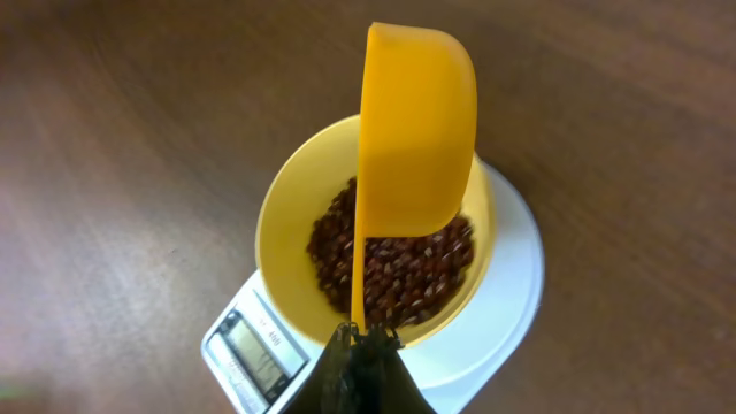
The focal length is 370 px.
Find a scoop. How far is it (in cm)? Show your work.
Location: (420, 99)
Edge pixels: (358, 176), (466, 182)
Span in the image = sqrt((466 - 358)^2 + (182 - 176)^2) = 108 px
Actual span: about 3.2 cm
Depth = focal length * actual span / span in the image = 370 * 3.2 / 108 = 11.0 cm
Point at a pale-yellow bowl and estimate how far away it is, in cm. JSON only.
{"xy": [311, 179], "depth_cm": 21.6}
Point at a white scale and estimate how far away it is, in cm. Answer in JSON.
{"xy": [259, 355], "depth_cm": 24.5}
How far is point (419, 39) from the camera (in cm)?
10.5
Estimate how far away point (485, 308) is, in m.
0.192
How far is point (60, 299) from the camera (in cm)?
35.0
